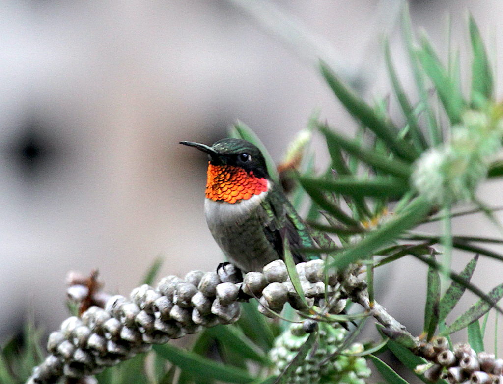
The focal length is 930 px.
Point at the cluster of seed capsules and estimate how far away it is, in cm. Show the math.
Position in the image: (175, 315)
Edge pixels: (34, 370), (336, 277)
Size in the image = √((336 - 34)² + (370 - 277)²) = 316 px
True size ≈ 11.9 cm
Depth = focal length × true size / size in the image = 930 × 11.9 / 316 = 35.0 cm
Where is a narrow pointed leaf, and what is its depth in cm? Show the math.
Position in the image: (419, 78)
Edge pixels: (405, 3), (436, 145)
Size in the image = √((436 - 405)² + (145 - 3)²) = 145 px
True size ≈ 4.4 cm
Depth = focal length × true size / size in the image = 930 × 4.4 / 145 = 28.2 cm
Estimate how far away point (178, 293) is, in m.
0.347
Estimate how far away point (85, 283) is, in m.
0.389
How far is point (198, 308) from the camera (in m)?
0.342
